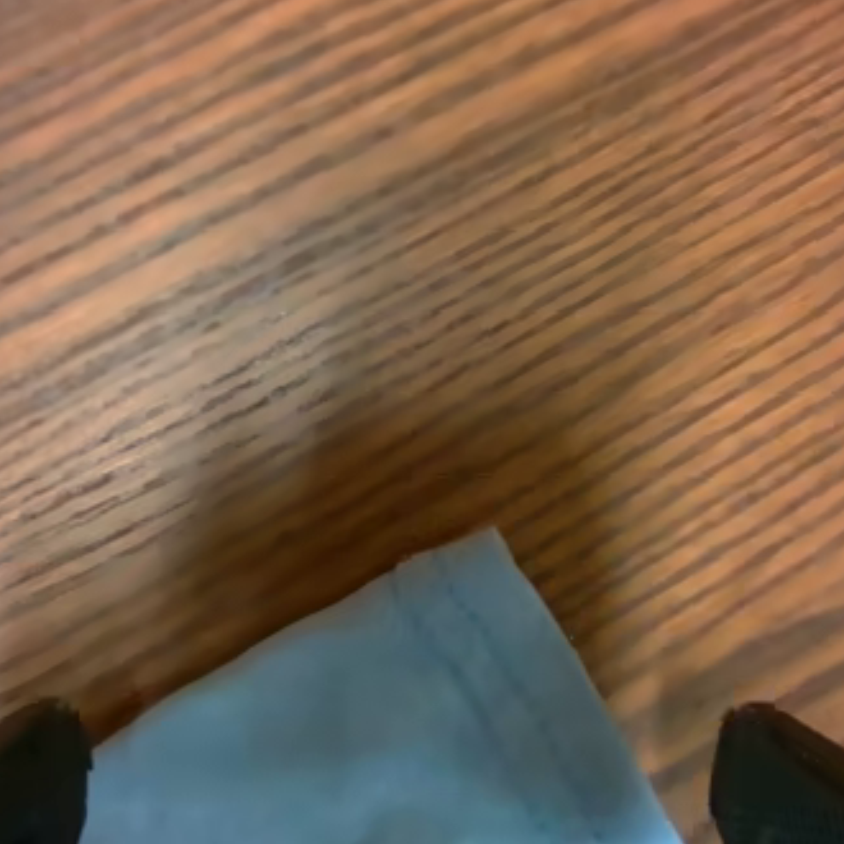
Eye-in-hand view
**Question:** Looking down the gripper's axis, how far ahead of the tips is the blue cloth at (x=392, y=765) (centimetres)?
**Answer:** 1.4 cm

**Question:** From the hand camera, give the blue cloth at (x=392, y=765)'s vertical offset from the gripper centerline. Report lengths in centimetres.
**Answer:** 1.8 cm down

